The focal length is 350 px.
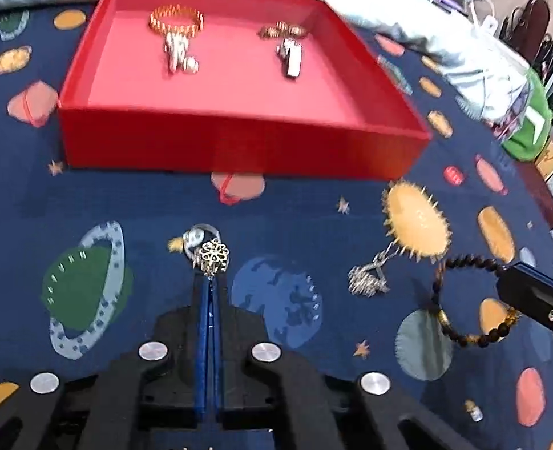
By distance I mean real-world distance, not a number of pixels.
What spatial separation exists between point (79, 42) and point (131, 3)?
83 millimetres

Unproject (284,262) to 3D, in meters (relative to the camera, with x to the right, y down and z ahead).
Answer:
(0.005, 0.022, 0.200)

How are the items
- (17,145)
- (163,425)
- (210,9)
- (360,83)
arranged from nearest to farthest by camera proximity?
(163,425) → (17,145) → (360,83) → (210,9)

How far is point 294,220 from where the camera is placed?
218mm

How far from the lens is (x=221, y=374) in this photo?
7.8 centimetres

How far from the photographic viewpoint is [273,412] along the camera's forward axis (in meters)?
0.070

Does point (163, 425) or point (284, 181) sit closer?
point (163, 425)

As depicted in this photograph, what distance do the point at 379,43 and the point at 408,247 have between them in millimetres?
317

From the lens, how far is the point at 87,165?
183mm

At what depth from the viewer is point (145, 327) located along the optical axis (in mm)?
155

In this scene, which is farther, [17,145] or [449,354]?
[449,354]

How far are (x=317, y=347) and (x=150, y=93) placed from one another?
0.687ft

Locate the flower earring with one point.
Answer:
[214,255]

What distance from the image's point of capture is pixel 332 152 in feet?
0.722

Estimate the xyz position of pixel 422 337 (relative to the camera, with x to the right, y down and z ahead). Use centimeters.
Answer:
(9.5, 7.2, 20.3)

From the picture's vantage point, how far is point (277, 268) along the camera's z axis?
197 mm

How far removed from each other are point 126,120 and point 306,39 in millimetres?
281

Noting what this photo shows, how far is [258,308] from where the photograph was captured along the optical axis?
181 mm
